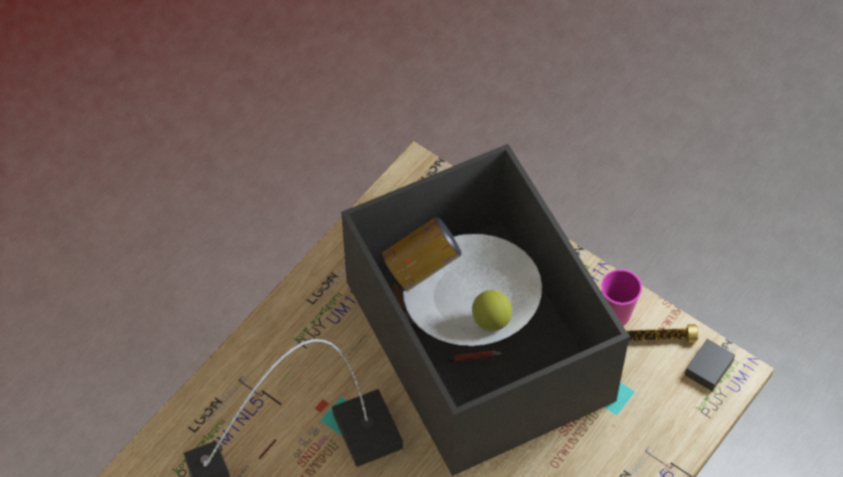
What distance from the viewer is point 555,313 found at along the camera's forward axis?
9.719 feet

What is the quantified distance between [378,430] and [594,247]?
107.8 centimetres

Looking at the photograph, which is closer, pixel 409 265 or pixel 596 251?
pixel 409 265

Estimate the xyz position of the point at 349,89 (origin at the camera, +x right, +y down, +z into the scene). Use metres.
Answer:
(-0.162, -0.335, 3.981)

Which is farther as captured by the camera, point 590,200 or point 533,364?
point 590,200

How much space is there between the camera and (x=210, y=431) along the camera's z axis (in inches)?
112.26

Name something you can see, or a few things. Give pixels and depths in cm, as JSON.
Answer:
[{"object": "plate", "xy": [467, 280], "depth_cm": 284.6}, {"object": "box", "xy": [710, 365], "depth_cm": 288.4}]

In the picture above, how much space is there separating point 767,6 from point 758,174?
1.560 feet

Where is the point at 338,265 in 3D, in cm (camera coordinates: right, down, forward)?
(-14.2, 4.7, 301.6)

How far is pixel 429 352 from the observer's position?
292.4 cm

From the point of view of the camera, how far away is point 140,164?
3875 mm

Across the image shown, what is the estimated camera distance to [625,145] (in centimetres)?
389.8

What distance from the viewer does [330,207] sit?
381.4 centimetres

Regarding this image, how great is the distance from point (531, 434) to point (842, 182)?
1.335m

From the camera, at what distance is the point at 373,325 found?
2929 millimetres

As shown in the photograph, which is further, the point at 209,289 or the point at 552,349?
the point at 209,289

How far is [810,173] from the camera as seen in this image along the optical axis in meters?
3.858

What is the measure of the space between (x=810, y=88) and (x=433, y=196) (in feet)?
4.632
